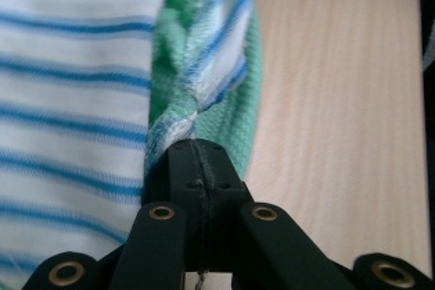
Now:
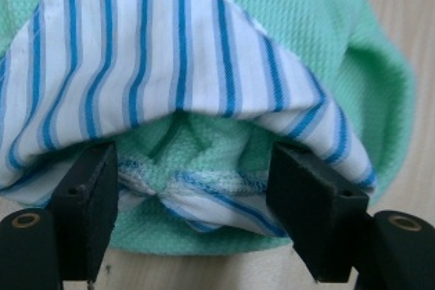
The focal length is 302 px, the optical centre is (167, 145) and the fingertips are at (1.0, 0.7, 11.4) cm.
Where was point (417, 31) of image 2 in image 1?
[299, 71]
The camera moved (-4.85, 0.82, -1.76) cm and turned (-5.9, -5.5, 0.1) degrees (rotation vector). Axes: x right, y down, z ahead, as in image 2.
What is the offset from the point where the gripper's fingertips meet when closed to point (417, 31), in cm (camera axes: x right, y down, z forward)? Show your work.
In image 1: (299, 71)
Lens distortion: small
Without the rotation = (299, 71) rotated by (5.9, 5.5, -0.1) degrees = (340, 32)
Disparity in x = 340 - 417 = -77 px
Pixels from centre = 340 - 167 = 173 px
Depth = (focal length · move right - pixels from centre · move ahead) / disparity = (302 · (-4.85) - 173 · (-1.76)) / (-77) = (-1464.7 - (-304.48)) / (-77) = -1160.22 / (-77) = 15.1 cm
Right of the camera = (x - centre x) · depth / focal length = (417 - 167) · 15.1 / 302 = 12.5 cm
Down from the camera = (y - centre y) · depth / focal length = (31 - 145) · 15.1 / 302 = -5.7 cm
From the fingertips = (right, down, depth) - fingertips = (12.5, -5.7, 15.1) - (1.0, 0.7, 11.4) = (11.5, -6.4, 3.7) cm
Between the fingers? no
